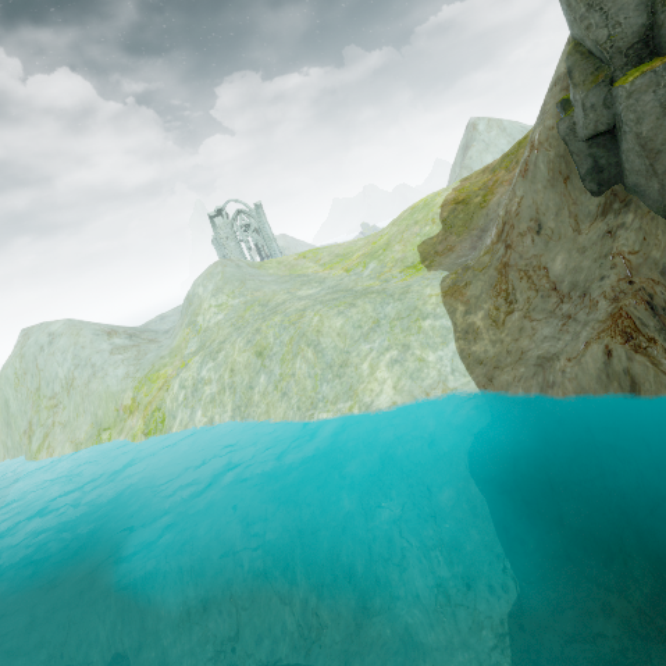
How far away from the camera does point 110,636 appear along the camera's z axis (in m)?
21.7

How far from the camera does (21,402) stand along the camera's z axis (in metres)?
35.7

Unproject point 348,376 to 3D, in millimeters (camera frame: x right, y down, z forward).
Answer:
(737, 1859, 19889)

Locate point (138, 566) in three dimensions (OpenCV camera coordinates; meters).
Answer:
(-8.32, 10.01, 20.54)

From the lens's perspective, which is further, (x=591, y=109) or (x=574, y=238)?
(x=574, y=238)

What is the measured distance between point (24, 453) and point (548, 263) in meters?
38.3

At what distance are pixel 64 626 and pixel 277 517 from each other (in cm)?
1387

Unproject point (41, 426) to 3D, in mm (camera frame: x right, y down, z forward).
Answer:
(-20822, 6553, 33986)

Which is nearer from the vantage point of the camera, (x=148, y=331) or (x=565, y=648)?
(x=565, y=648)

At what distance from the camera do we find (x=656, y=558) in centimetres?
1169

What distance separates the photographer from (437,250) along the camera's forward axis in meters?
26.0

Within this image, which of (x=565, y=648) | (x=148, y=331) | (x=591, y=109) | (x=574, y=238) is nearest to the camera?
(x=565, y=648)

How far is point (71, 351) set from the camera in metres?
34.3

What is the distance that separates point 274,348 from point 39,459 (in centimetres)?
2052

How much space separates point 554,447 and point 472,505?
320 cm

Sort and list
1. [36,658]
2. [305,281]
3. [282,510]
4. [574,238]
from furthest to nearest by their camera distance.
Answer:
1. [305,281]
2. [36,658]
3. [282,510]
4. [574,238]

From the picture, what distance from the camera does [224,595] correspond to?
1854cm

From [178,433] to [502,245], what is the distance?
19.8 m

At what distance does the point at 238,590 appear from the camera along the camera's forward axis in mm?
18289

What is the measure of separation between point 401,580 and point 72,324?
107 ft

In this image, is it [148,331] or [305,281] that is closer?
[305,281]

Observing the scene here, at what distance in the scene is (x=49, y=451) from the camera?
1271 inches

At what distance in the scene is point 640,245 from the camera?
13.4 m
